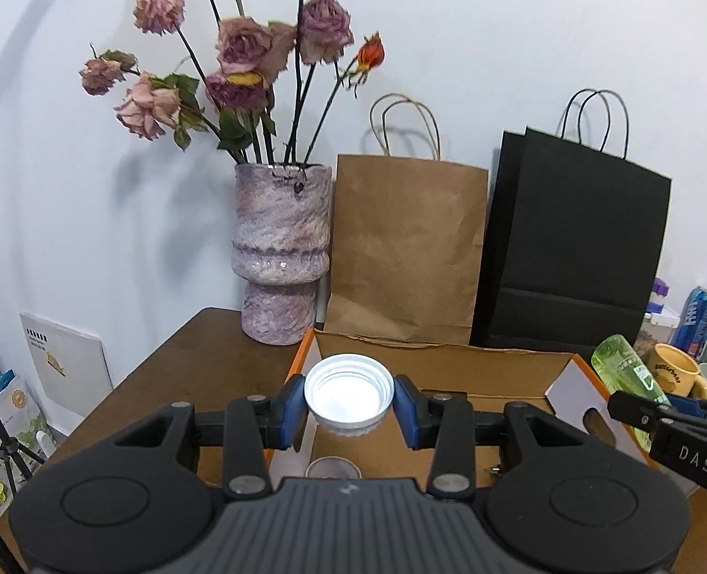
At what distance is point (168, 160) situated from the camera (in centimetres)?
51.4

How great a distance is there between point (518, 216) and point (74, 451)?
545mm

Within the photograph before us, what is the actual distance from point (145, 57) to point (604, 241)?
789mm

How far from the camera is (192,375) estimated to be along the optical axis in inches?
14.88

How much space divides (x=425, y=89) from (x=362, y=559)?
519 millimetres

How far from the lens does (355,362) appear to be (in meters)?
0.151

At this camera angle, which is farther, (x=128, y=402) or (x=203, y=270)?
(x=203, y=270)

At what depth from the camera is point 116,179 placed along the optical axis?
1.751 ft

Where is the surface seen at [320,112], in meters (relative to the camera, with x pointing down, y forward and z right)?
(-0.255, 0.462, -0.047)

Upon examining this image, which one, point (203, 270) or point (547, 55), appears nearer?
point (547, 55)

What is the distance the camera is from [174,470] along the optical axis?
0.057 m

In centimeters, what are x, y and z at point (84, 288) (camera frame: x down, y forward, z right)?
(-0.1, 62.8, -61.8)

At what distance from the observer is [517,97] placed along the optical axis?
41.6 cm

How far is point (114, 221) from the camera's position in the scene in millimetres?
563

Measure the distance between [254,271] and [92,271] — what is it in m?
0.494

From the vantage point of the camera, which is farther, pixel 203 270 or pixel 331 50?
pixel 203 270

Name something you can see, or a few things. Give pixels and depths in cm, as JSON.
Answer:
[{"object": "open orange-edged cardboard box", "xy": [446, 364], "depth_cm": 38.0}, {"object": "brown table", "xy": [185, 359], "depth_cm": 40.7}, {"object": "white screw lid", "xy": [349, 395], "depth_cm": 13.9}]

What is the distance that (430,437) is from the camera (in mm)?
99
